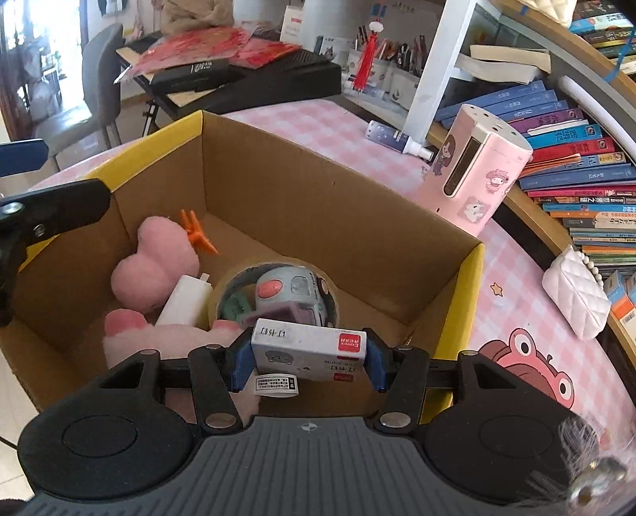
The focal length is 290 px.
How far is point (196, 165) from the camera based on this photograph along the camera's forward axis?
24.0 cm

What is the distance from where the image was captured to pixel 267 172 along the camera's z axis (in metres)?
0.218

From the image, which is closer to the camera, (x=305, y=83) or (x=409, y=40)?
(x=305, y=83)

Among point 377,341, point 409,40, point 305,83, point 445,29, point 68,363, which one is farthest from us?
point 409,40

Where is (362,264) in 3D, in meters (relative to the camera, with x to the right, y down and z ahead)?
(0.042, 0.001, 0.223)

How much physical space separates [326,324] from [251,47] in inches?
26.30

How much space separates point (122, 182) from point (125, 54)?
985mm

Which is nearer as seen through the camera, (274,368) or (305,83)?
(274,368)

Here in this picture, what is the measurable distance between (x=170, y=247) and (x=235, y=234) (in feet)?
0.302

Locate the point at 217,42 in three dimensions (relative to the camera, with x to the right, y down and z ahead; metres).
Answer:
(-0.226, -0.559, 0.571)

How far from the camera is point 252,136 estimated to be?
0.203 metres

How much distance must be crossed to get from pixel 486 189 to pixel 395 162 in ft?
0.714

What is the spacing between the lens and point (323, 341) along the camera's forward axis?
0.120 metres

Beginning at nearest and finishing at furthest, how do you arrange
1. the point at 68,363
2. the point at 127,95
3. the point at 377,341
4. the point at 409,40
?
the point at 377,341, the point at 68,363, the point at 409,40, the point at 127,95

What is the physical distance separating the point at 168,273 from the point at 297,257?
4.45 inches

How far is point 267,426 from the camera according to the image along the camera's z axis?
0.054 m

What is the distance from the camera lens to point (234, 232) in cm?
28.3

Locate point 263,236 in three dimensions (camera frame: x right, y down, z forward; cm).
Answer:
(-4.0, -2.5, 27.1)

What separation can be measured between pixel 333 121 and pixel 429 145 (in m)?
0.174

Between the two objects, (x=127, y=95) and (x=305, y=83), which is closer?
(x=305, y=83)

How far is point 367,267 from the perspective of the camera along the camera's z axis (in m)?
0.223

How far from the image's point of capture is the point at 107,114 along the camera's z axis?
0.993 metres

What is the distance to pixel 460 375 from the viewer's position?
2.86 inches
